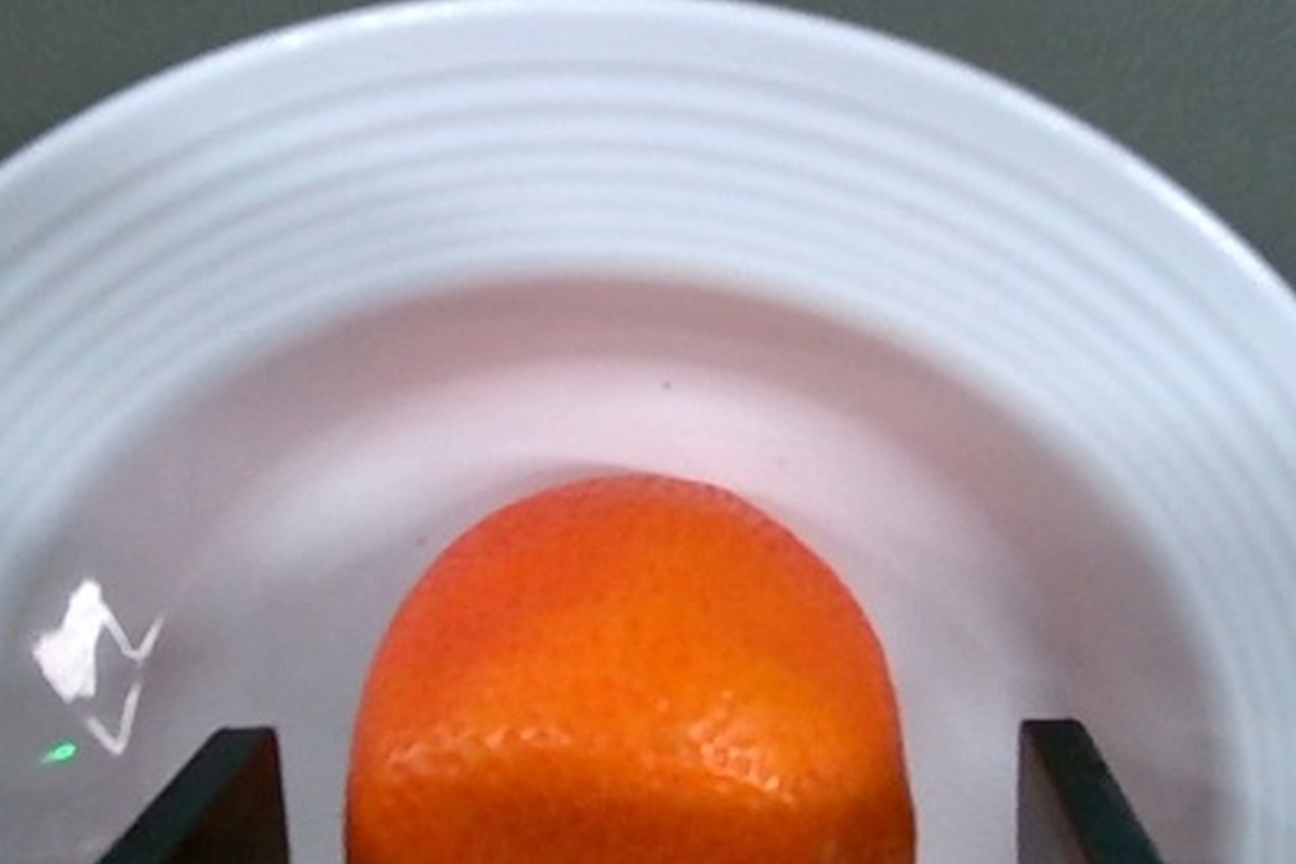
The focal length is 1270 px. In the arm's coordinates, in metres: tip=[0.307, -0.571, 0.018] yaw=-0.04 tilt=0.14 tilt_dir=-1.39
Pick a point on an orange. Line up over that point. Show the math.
Orange: at (630, 774)
Where the gripper would land: (656, 807)
Gap right in the image ≈ 0.000 m
Gap up in the image ≈ 0.026 m
Image right, in the arm's axes = (cos(yaw), sin(yaw)) = (cos(-0.04), sin(-0.04)) = (0.999, -0.040)
Image up, in the arm's axes = (-sin(yaw), cos(yaw)) = (0.040, 0.999)
Move = gap right × image right + gap up × image up = 0.000 × (0.999, -0.040) + 0.026 × (0.040, 0.999) = (0.001, 0.026) m
Goal = tip + move = (0.307, -0.571) + (0.001, 0.026) = (0.308, -0.545) m
Distance to move = √(0.001² + 0.026²) = 0.026 m
Lined up already (within 0.02 m)? 0.026 ≥ 0.02, so no
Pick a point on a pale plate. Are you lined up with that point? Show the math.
Pale plate: at (666, 148)
Where the gripper would land: (656, 807)
Gap right in the image ≈ 0.005 m
Gap up in the image ≈ 0.084 m
Image right, in the arm's axes = (cos(yaw), sin(yaw)) = (cos(-0.04), sin(-0.04)) = (0.999, -0.040)
Image up, in the arm's axes = (-sin(yaw), cos(yaw)) = (0.040, 0.999)
Move = gap right × image right + gap up × image up = 0.005 × (0.999, -0.040) + 0.084 × (0.040, 0.999) = (0.008, 0.084) m
Goal = tip + move = (0.307, -0.571) + (0.008, 0.084) = (0.315, -0.487) m
Distance to move = √(0.008² + 0.084²) = 0.084 m
Lined up (within 0.02 m)? 0.084 ≥ 0.02, so no
